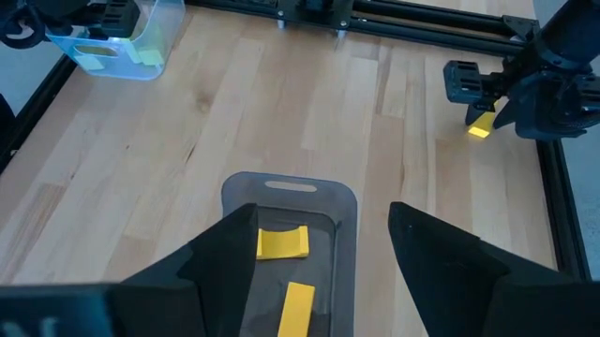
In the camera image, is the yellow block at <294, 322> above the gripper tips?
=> no
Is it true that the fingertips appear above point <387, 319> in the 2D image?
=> yes
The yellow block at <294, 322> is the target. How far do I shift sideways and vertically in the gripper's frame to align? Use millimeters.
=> left: 17 millimeters, down: 208 millimeters
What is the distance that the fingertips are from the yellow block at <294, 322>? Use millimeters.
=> 253 millimeters
